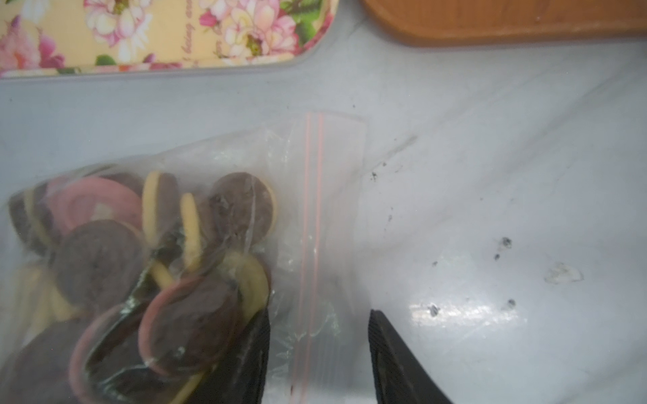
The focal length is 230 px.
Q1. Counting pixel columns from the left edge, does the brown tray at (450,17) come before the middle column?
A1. No

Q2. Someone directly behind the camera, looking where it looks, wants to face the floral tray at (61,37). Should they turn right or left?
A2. Left

